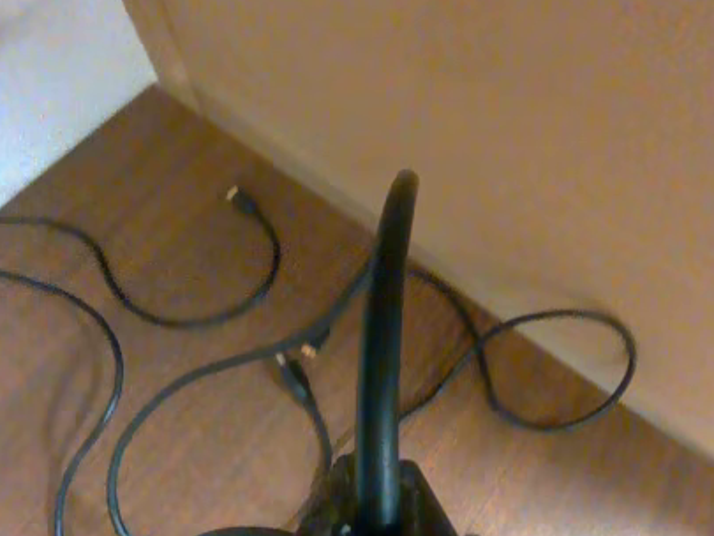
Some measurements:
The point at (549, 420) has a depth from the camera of 47 centimetres.
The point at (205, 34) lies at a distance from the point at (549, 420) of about 45 centimetres.
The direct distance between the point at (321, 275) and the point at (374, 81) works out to 19 centimetres.
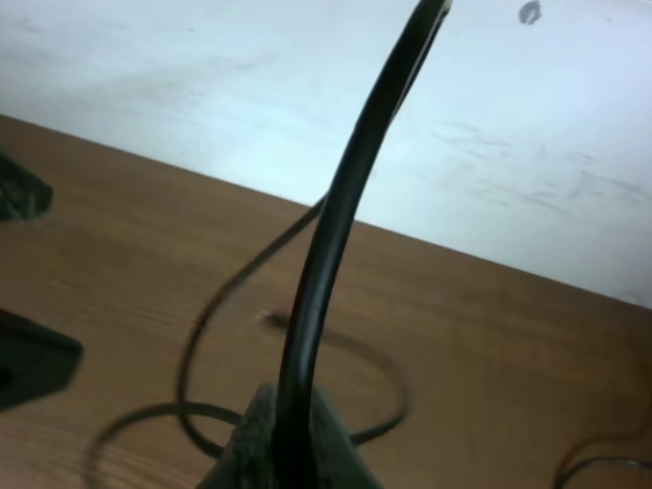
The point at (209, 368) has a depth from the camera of 50 centimetres.
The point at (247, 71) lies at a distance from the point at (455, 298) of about 40 centimetres.
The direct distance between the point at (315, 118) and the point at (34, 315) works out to 41 centimetres.
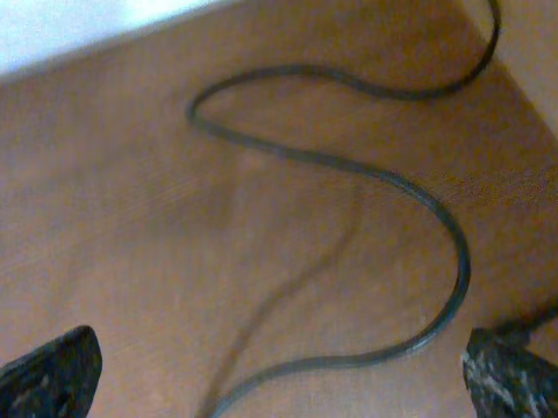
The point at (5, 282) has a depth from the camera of 24 centimetres.
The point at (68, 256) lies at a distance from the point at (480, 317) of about 27 centimetres.
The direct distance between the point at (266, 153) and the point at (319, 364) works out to 14 centimetres.
